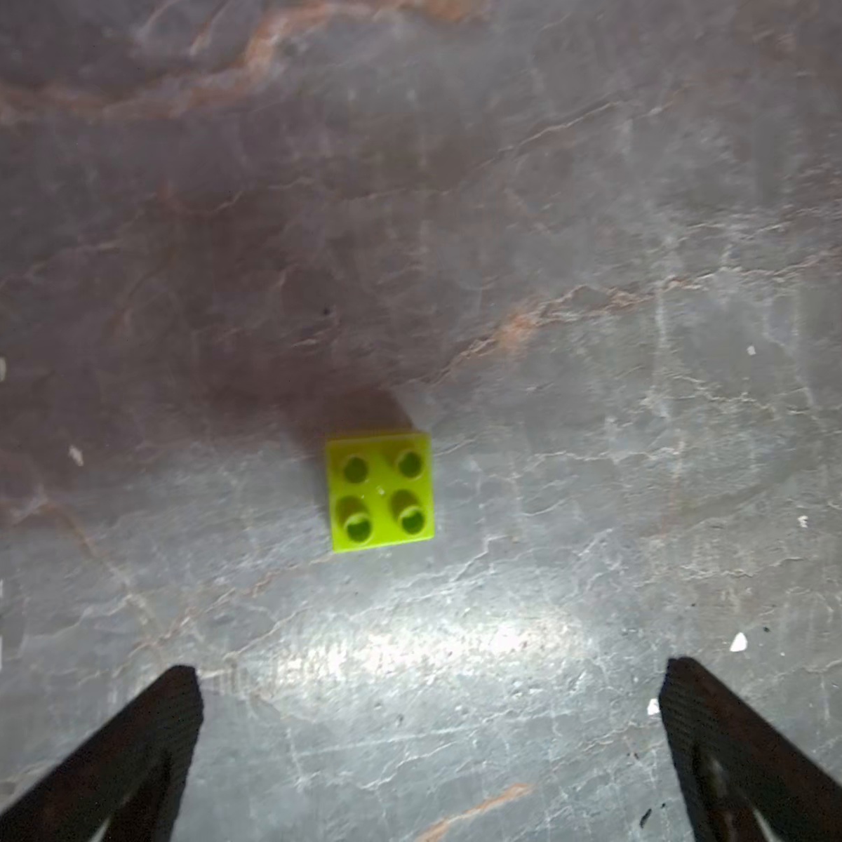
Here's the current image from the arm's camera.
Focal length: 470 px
The lime square plastic brick at (378, 466) — how much sideways and how much up or down to line up? No need to be exact. About 16 millimeters to the left and 13 millimeters up.
find the forward offset of the lime square plastic brick at (378, 466) from the fingertips along the tool axis
No need to be exact. 57 millimeters.
